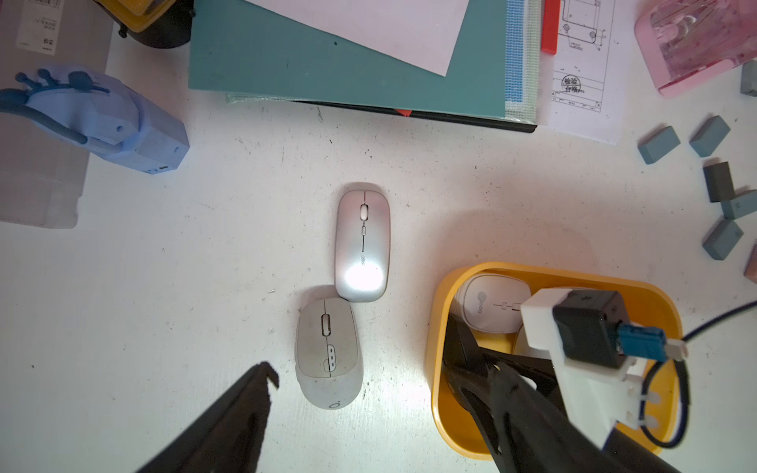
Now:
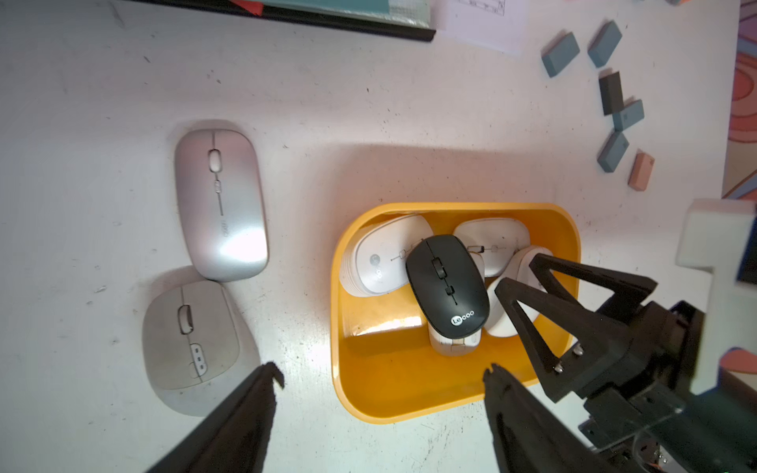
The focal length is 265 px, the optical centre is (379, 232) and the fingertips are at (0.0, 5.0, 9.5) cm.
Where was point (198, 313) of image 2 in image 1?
[334, 322]
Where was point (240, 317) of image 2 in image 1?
[356, 332]
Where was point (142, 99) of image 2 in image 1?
[323, 166]
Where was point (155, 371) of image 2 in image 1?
[302, 359]
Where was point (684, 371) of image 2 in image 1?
out of view
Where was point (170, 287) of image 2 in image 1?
[315, 298]
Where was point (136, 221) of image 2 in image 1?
[302, 247]
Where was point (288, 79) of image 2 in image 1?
[417, 157]
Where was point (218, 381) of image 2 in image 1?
[341, 379]
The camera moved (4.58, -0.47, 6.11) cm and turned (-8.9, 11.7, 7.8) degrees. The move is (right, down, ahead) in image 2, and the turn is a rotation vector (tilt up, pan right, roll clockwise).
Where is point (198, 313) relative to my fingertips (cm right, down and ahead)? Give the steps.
In image 1: (334, 322)
Lens distortion: small
Corrected for the turn = (334, 322) rotated by (8.9, -11.7, -7.8) degrees = (289, 290)
Disparity in x = 289 - 198 = 91 px
Pixels from centre = 289 - 379 = -90 px
Depth = (focal length * move right - pixels from centre * move ahead) / disparity = (265 * 4.58 - (-90) * 6.11) / 91 = (1213.7 - (-549.9)) / 91 = 1763.6 / 91 = 19.4 cm
Right of the camera: about -13.4 cm
Down from the camera: about 5.6 cm
Offset = (right, down, depth) - fingertips = (-13.4, 5.6, 19.4) - (0.0, 5.0, 9.5) = (-13.4, 0.6, 9.9) cm
Would closing now pinch that exact spot? no
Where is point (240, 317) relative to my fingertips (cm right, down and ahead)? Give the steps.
In image 1: (356, 332)
Lens distortion: small
Corrected for the turn = (356, 332) rotated by (8.9, -11.7, -7.8) degrees = (313, 296)
Disparity in x = 313 - 240 = 73 px
Pixels from centre = 313 - 379 = -66 px
Depth = (focal length * move right - pixels from centre * move ahead) / disparity = (265 * 4.58 - (-66) * 6.11) / 73 = (1213.7 - (-403.26)) / 73 = 1616.96 / 73 = 22.2 cm
Right of the camera: about -11.8 cm
Down from the camera: about 6.6 cm
Offset = (right, down, depth) - fingertips = (-11.8, 6.6, 22.2) - (0.0, 5.0, 9.5) = (-11.8, 1.6, 12.7) cm
Would closing now pinch that exact spot? no
